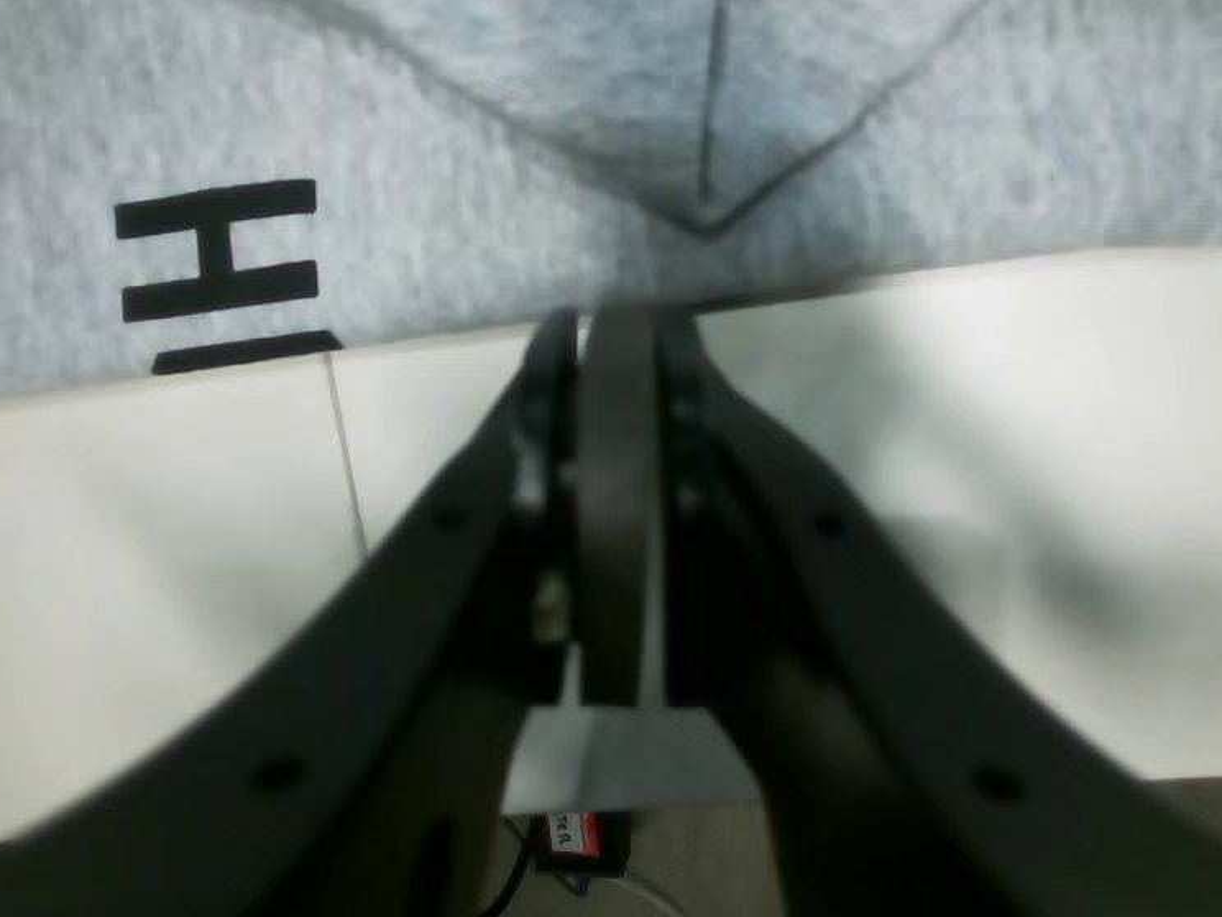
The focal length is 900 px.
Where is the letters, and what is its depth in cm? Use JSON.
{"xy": [220, 268], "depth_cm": 13.9}
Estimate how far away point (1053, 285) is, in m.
0.12
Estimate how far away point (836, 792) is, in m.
0.07
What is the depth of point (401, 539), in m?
0.08
